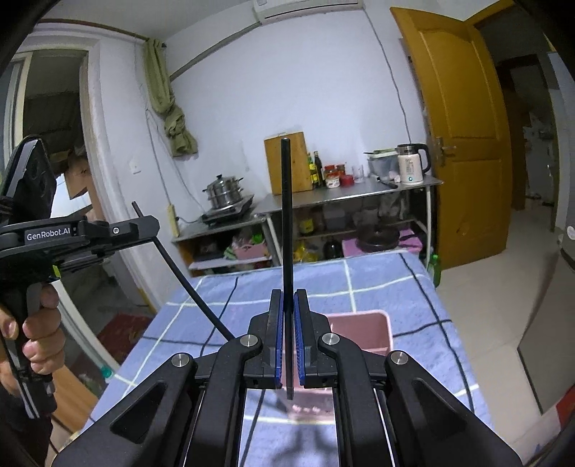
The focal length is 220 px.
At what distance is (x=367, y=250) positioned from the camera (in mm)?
1349

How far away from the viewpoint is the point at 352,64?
1191 millimetres

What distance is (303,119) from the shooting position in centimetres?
144.4

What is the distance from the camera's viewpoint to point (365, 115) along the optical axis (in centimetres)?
135.0

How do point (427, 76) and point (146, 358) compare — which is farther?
point (427, 76)

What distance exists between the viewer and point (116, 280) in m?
1.853

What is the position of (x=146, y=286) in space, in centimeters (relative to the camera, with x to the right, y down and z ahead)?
(-94.1, 29.8, 126.3)

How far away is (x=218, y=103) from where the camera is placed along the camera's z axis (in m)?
1.461

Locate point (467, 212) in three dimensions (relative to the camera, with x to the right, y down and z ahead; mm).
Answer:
(1278, -208, 1160)

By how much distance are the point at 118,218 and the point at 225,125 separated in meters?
1.061

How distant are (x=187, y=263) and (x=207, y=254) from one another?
17.3 centimetres

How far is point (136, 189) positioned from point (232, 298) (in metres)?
1.111

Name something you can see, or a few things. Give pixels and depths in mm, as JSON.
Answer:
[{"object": "longer black chopstick", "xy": [286, 216], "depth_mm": 105}, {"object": "pink divided holder", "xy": [363, 331], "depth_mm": 258}]

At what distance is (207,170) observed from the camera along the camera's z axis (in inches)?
67.21

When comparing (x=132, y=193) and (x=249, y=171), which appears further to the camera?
(x=249, y=171)

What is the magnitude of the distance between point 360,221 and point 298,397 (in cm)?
146.6

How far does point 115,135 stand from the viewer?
961mm

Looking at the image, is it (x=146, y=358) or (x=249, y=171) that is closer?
(x=146, y=358)
